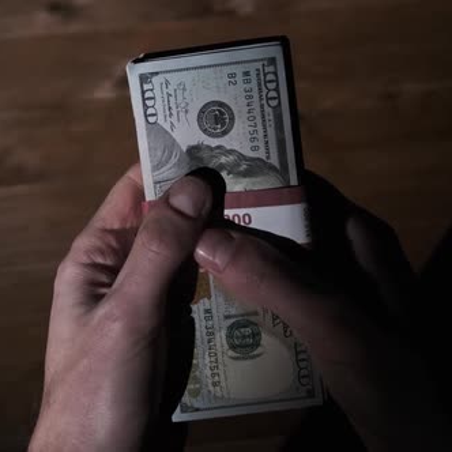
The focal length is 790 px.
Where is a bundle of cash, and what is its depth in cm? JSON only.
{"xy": [253, 162], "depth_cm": 33.0}
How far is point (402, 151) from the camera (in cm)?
39.1
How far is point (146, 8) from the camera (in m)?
0.38
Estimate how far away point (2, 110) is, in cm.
38.6
